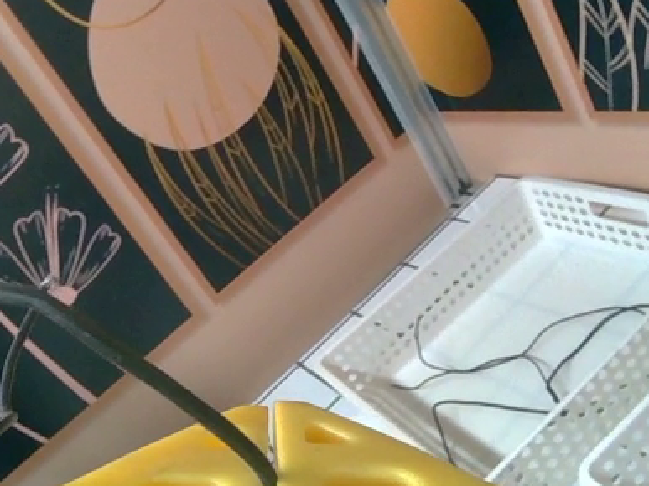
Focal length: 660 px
Estimate the camera's range to the spot at pixel [37, 91]. In centimeters, please. Approx. 71.6 centimeters.
Please estimate how far the spot at pixel [601, 222] lies from the spot at pixel [156, 24]. In centimeters, please. Approx. 55.3 centimeters.
How long would a straight line from the spot at pixel [37, 91] to the spot at pixel [202, 371] be (centimeters)? Approx. 41.6 centimeters.
So how far is the spot at pixel [96, 118] from the spot at pixel [46, 193] (centimeters)? Approx. 10.7 centimeters.
